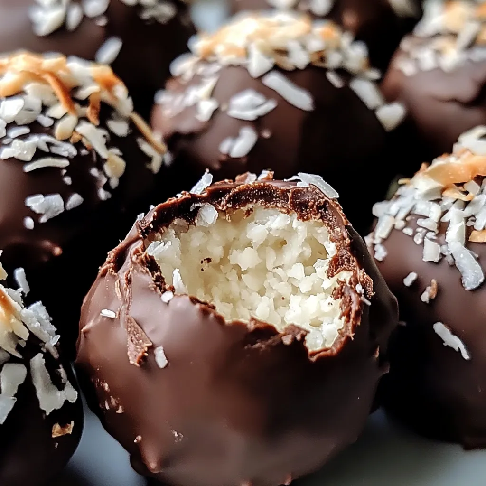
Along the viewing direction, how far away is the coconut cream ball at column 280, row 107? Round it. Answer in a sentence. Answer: The depth at the coconut cream ball at column 280, row 107 is 13 cm.
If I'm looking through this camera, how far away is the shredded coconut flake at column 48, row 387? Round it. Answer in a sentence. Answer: The camera sees the shredded coconut flake at column 48, row 387 at a depth of 11 cm.
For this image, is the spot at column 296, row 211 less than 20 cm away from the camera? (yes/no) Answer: Yes
